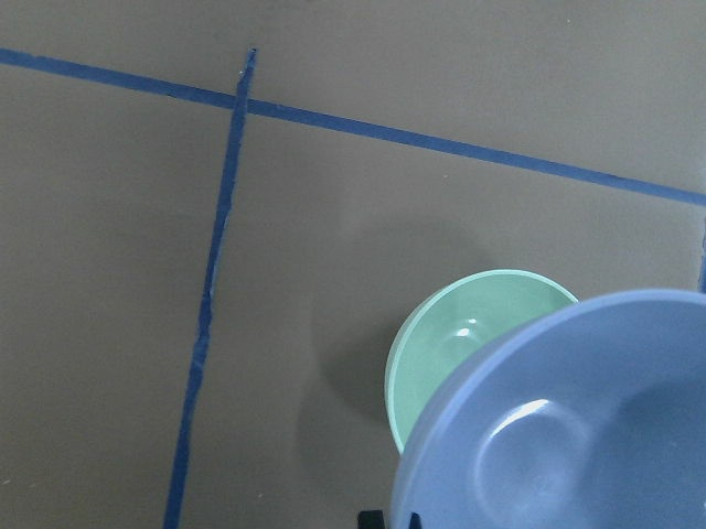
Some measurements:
distance from camera to pixel (690, 205) (centimetres): 43.3
range to pixel (121, 371) (centimetres): 33.9
pixel (87, 323) depth value (centimetres): 33.5
